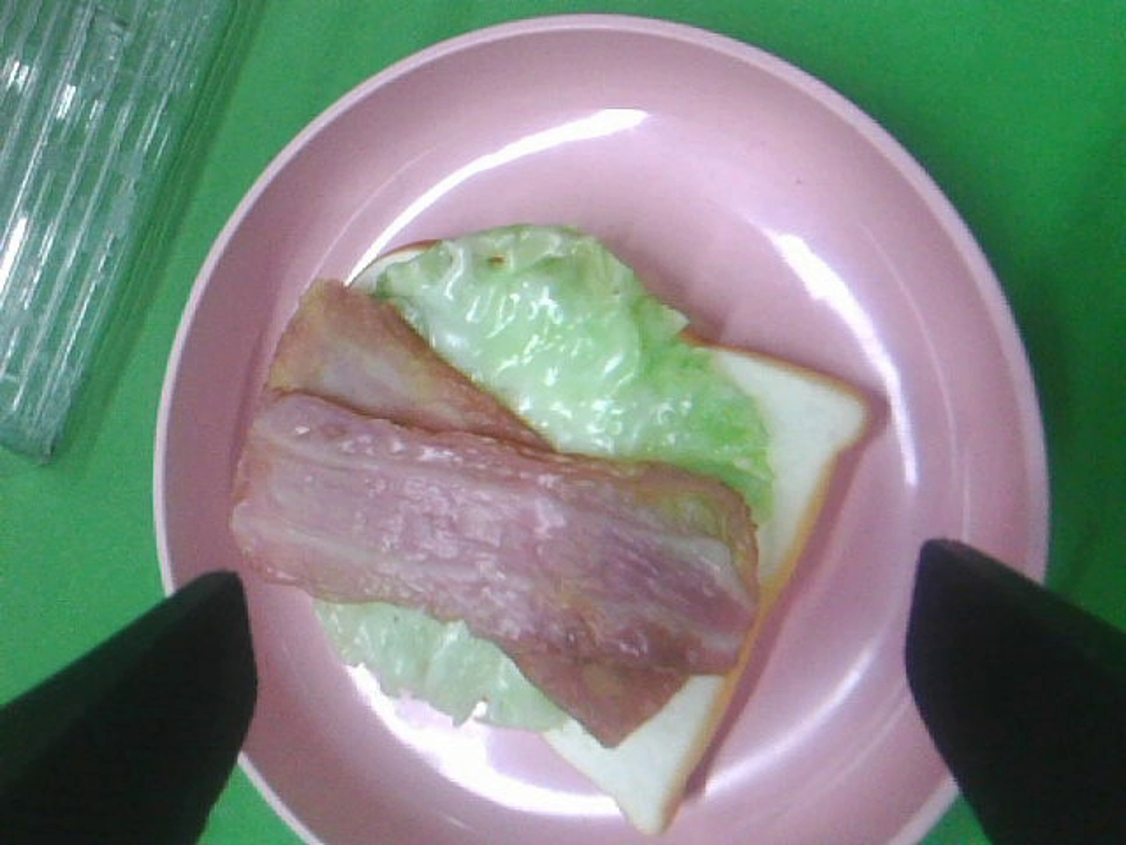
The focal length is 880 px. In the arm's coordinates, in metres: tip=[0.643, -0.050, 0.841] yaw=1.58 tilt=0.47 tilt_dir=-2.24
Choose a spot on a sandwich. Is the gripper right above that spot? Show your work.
Sandwich: pixel (581, 352)
Going straight down, the gripper lands at: (676, 520)
Error right in the picture: about -0.026 m
Error up in the picture: about 0.034 m
Picture right, in the arm's axes = (cos(yaw), sin(yaw)) = (cos(1.58), sin(1.58)) = (-0.009, 1.000)
Picture up, in the arm's axes = (-sin(yaw), cos(yaw)) = (-1.000, -0.009)
Move = error right * picture right + error up * picture up = -0.026 * (-0.009, 1.000) + 0.034 * (-1.000, -0.009) = (-0.034, -0.026) m
New position = tip + move = (0.643, -0.050) + (-0.034, -0.026) = (0.609, -0.076) m
Distance to move = sqrt((-0.034)^2 + (-0.026)^2) = 0.043 m
Lined up (within 0.02 m)? 0.043 >= 0.02, so no
